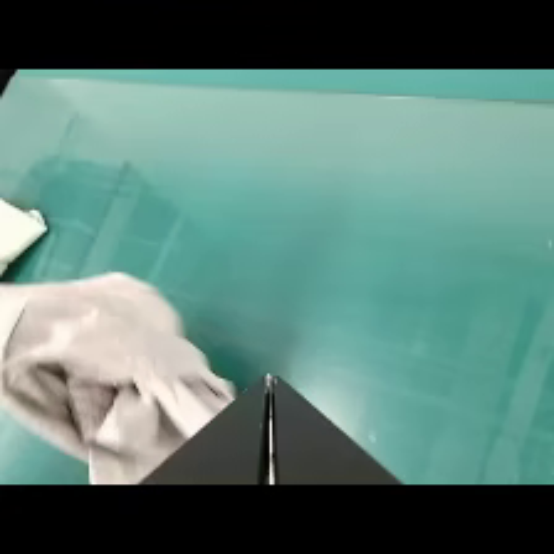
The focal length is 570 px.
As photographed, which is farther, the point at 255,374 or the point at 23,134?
the point at 23,134

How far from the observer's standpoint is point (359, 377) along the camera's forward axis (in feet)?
1.823

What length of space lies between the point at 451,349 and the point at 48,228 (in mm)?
559

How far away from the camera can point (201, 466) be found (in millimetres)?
110

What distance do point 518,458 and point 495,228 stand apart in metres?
0.217

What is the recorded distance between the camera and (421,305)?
558 millimetres

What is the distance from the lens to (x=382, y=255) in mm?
594

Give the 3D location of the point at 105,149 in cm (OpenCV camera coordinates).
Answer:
(-19.4, -22.7, 81.2)

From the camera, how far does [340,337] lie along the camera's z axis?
578 mm

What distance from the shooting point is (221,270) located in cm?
66.9

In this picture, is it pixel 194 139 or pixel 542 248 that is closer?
pixel 542 248

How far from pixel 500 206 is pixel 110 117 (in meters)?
0.555

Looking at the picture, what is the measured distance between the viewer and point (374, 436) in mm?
530

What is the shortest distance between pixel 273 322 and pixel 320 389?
0.305 feet

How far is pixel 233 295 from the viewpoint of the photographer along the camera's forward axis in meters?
0.650

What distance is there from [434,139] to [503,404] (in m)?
0.290

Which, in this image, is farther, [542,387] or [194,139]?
[194,139]

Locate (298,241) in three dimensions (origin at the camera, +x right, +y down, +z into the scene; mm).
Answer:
(65, -76, 642)

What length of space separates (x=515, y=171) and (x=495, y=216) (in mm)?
51

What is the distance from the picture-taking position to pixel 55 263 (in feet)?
2.530

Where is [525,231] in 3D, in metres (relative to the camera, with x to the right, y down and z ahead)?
(0.270, -0.073, 0.539)
